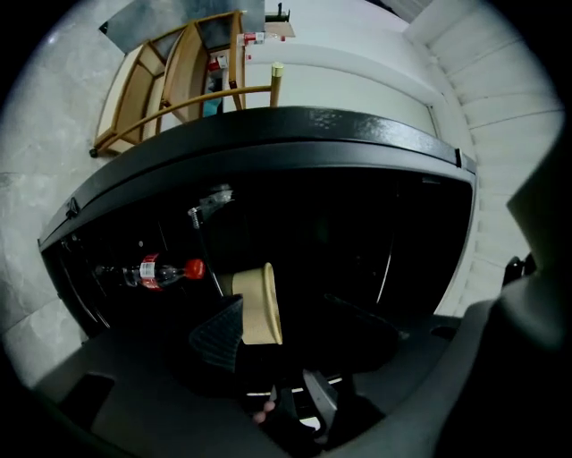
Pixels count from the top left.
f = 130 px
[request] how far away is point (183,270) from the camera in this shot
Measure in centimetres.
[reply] 15.7
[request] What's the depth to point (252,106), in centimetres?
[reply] 63.6
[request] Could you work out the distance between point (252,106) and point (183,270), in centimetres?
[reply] 92.7
